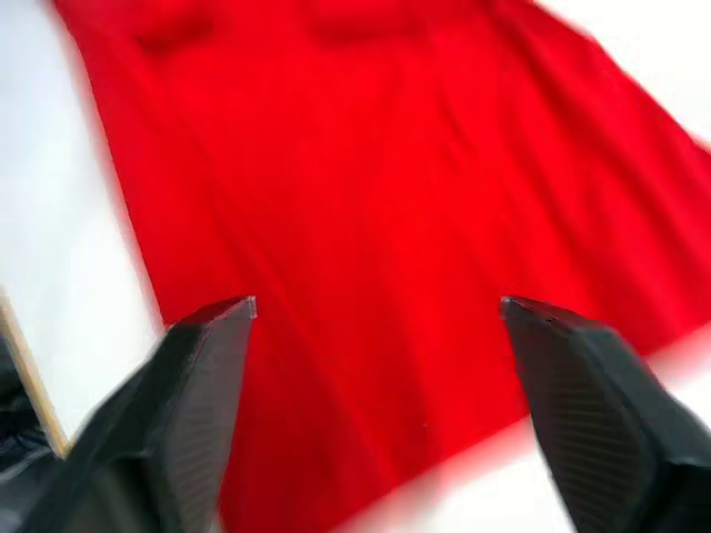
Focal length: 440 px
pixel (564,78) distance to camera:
23.1 cm
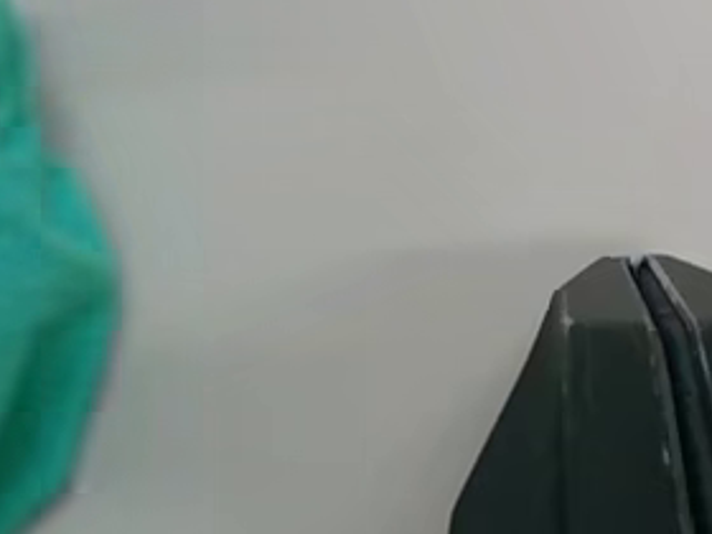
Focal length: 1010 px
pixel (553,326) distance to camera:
7.5 cm
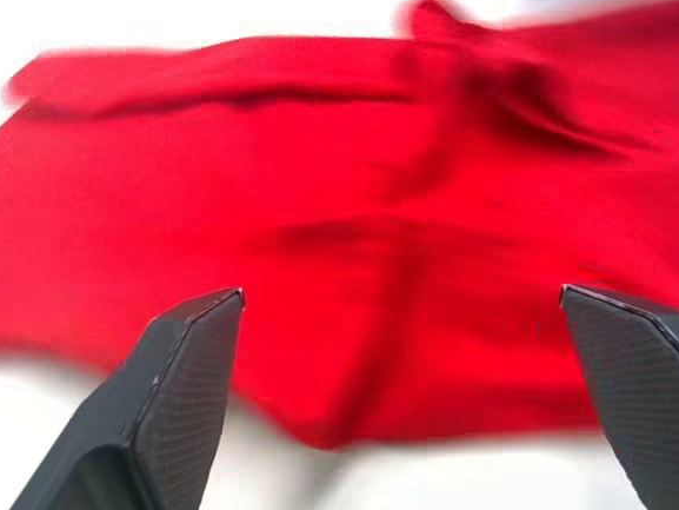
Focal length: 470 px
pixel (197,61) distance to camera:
24.7 cm
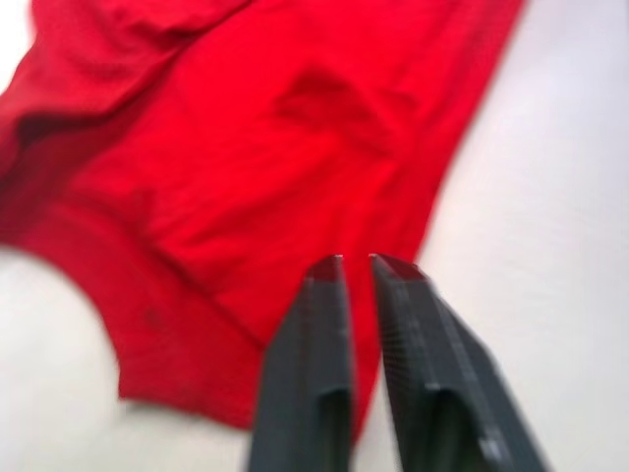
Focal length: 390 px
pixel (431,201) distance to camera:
15.4 cm
